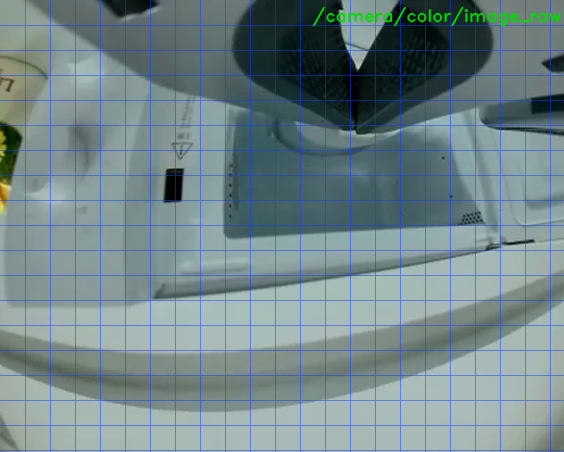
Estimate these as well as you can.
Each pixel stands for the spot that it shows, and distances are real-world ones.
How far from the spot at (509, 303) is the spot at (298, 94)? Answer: 55.7 in
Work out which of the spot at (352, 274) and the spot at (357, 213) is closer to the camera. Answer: the spot at (352, 274)
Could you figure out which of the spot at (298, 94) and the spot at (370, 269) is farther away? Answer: the spot at (370, 269)
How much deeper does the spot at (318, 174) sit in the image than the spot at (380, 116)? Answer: 14.1 in
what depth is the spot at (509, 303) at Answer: 26.8 in
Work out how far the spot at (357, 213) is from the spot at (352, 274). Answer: 12.7 in
